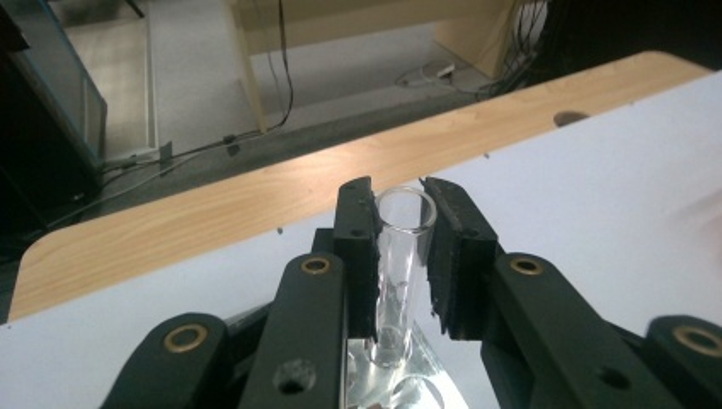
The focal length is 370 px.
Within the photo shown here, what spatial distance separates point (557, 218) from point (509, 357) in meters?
0.25

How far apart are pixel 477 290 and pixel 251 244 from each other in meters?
0.23

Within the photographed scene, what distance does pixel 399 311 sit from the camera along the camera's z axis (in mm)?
103

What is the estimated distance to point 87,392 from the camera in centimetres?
20.7

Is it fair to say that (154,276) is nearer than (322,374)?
No

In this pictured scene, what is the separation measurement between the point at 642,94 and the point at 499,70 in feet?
4.76

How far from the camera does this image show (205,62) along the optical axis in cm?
207.7

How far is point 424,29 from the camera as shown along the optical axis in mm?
2288

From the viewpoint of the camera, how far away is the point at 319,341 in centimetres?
5.6

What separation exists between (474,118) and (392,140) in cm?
10.5

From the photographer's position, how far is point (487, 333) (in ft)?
0.26

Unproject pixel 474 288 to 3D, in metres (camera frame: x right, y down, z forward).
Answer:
(0.025, 0.019, 0.081)

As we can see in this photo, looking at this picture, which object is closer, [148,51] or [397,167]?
[397,167]

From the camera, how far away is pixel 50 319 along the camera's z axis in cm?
23.9

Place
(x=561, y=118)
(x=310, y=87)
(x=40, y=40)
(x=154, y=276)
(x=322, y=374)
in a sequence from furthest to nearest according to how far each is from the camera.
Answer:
(x=310, y=87), (x=40, y=40), (x=561, y=118), (x=154, y=276), (x=322, y=374)

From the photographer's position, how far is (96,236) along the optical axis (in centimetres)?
31.6

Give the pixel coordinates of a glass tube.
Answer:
[401, 256]

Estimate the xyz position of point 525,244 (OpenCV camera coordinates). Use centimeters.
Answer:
(12.1, 2.9, 27.2)
